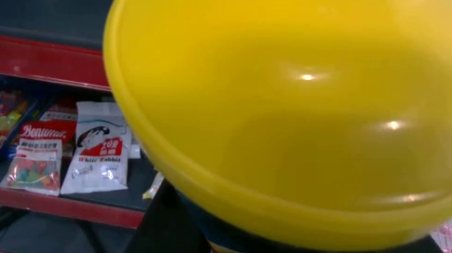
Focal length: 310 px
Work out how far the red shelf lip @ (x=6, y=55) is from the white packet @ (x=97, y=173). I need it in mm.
Approx. 379 millimeters.

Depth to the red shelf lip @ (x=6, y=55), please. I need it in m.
Approx. 0.315 meters.

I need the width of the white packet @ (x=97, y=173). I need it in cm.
Approx. 11.3 centimeters.

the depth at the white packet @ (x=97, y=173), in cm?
Approx. 64.8 centimeters.

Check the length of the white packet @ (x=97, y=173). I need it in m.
Approx. 0.207 meters.

